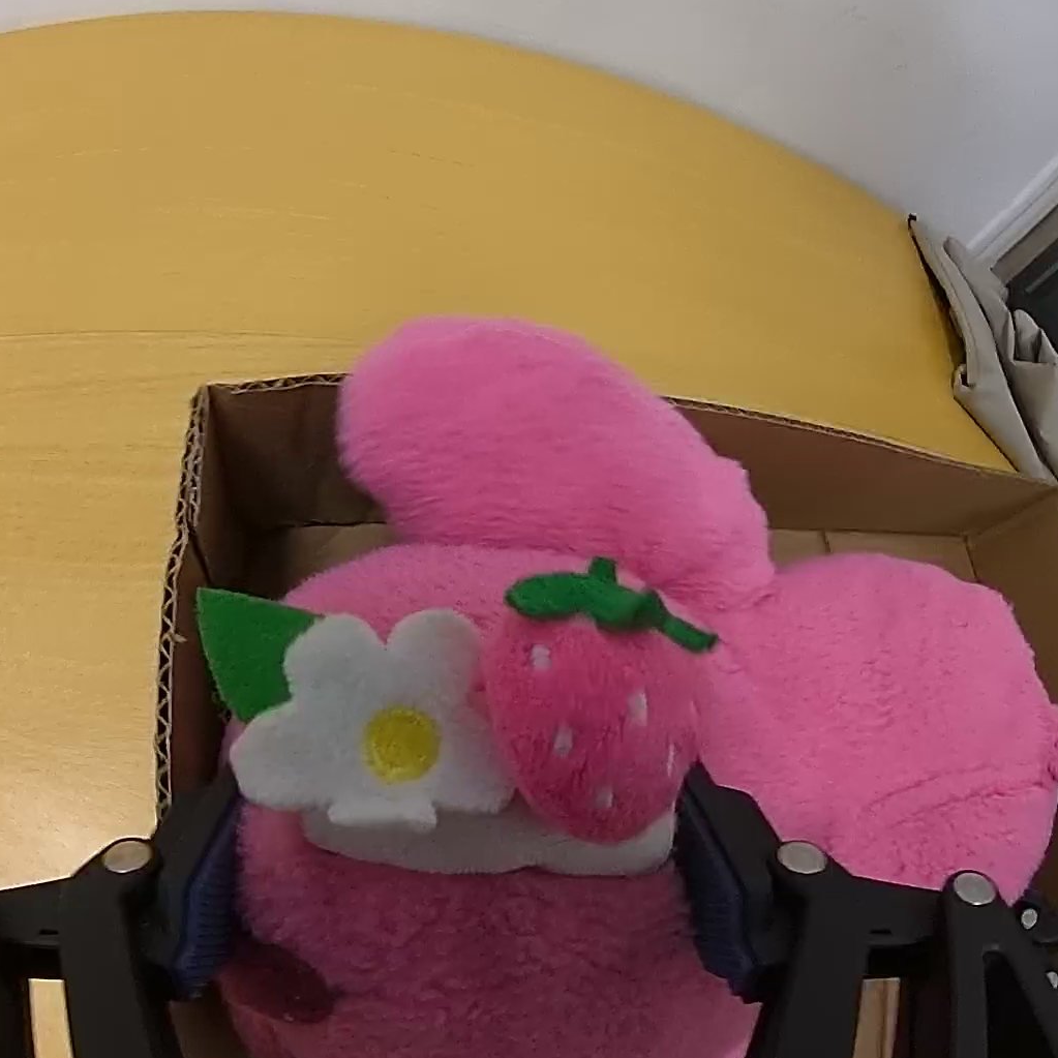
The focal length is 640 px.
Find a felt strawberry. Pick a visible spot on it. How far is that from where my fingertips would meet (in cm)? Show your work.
Where the fingertips would meet: pixel (456, 727), depth ~ 13.1 cm
Felt strawberry: pixel (599, 687), depth ~ 7.4 cm
Forward = object depth - fingertip depth = 7.4 - 13.1 = -5.7 cm
Right of the fingertips ~ 1.7 cm
Down from the fingertips ~ -2.0 cm
Total distance = sqrt(forward**2 + right**2 + down**2) = sqrt((-5.7)**2 + 1.7**2 + (-2.0)**2) = 6.3 cm
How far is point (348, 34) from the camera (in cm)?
38.1
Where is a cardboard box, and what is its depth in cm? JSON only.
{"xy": [271, 509], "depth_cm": 20.5}
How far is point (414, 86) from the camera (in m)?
0.36
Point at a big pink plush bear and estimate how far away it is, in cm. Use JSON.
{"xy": [466, 967], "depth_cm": 7.9}
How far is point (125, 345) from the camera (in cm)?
22.5
